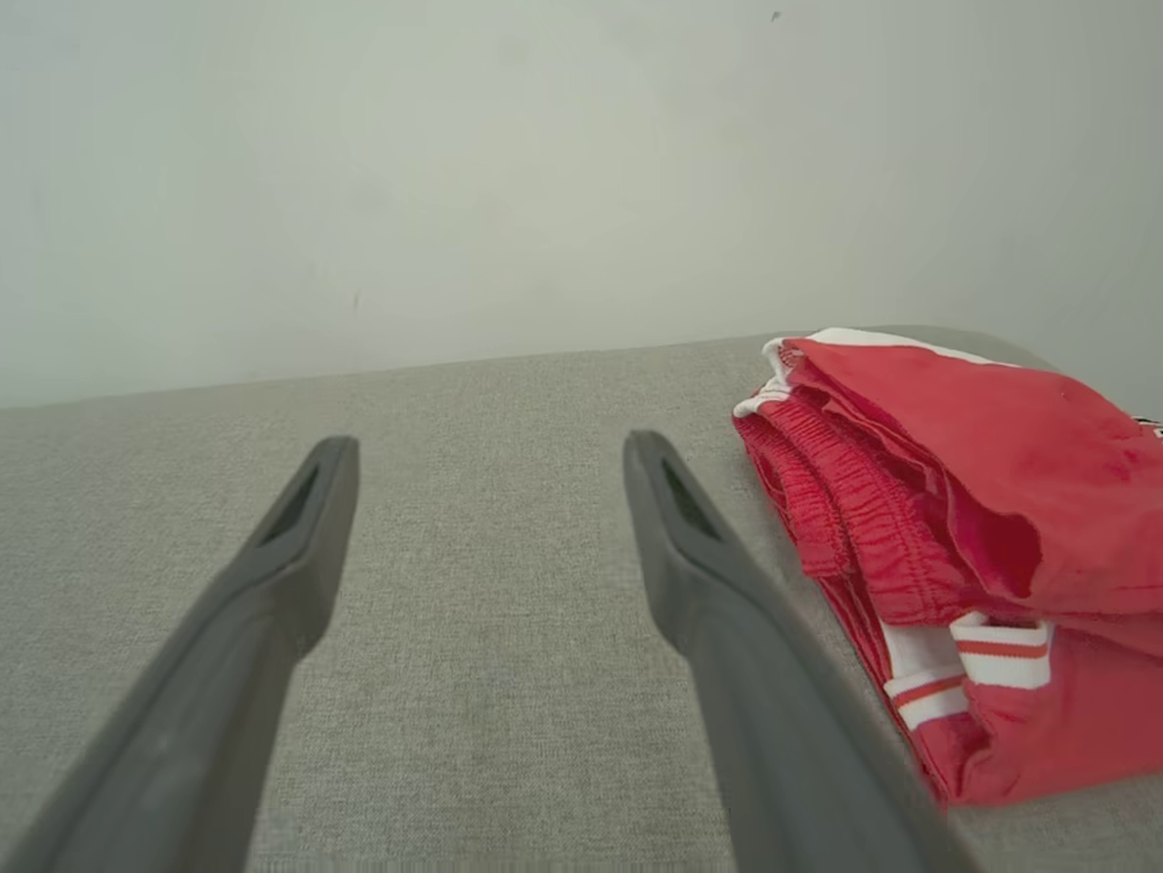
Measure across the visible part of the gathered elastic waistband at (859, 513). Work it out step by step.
Real size ≈ 4.0 cm
Edge pixels: (799, 547), (907, 486)
Apparent size = sqrt((907 - 799)^2 + (547 - 486)^2) = 124 px
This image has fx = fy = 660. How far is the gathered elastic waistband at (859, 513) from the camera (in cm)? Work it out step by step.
Depth = focal length * real size / apparent size = 660 * 4.0 / 124 = 21.3 cm
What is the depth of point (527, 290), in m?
0.637
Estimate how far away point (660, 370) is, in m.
0.429
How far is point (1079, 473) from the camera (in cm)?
22.7
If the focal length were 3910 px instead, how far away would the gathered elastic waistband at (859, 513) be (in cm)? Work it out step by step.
Depth = focal length * real size / apparent size = 3910 * 4.0 / 124 = 126.1 cm
